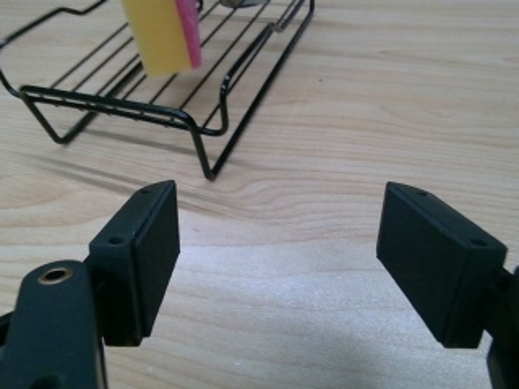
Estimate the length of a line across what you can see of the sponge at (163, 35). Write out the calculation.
Physical span ≈ 3.2 cm
Opposite edges: (135, 38), (198, 33)
Apparent span = sqrt((198 - 135)^2 + (38 - 33)^2) = 63 px
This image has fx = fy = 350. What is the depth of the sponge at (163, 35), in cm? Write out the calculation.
Distance = focal length * physical span / apparent span = 350 * 3.2 / 63 = 17.8 cm
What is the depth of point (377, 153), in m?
0.19
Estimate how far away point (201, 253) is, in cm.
16.1
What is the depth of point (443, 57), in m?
0.23
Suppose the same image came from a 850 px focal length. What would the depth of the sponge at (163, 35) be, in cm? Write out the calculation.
Distance = focal length * physical span / apparent span = 850 * 3.2 / 63 = 43.2 cm
